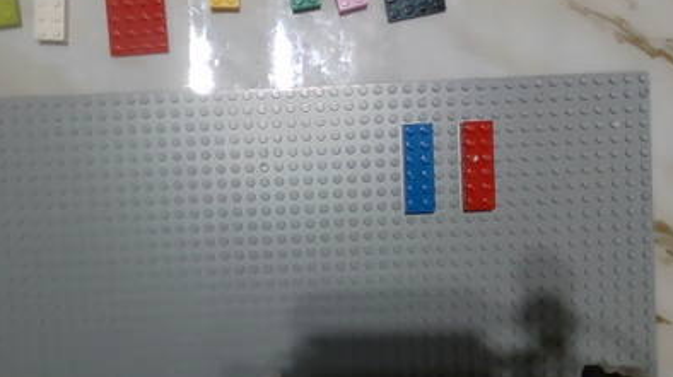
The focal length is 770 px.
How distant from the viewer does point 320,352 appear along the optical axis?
424 mm

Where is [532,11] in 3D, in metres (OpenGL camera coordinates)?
(0.106, 0.097, -0.432)

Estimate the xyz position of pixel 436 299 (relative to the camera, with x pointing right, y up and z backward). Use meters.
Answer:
(0.055, -0.061, -0.428)

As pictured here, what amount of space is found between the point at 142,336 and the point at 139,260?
4.2 cm

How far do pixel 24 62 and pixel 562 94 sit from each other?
0.967 ft

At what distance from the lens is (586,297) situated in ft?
1.419

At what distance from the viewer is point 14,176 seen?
1.367 feet

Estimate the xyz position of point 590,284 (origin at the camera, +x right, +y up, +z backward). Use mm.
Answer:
(138, -53, -431)

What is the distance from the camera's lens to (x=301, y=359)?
0.424 meters

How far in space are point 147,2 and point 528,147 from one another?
22.2 centimetres

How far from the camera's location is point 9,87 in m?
0.417

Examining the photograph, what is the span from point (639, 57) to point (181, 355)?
0.299 meters

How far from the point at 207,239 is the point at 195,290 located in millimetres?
29

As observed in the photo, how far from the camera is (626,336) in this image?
434 mm

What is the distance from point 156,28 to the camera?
1.374ft

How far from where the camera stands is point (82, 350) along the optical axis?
418 mm

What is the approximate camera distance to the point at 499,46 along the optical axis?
43.2cm

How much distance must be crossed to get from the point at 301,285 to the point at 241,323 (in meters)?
0.039
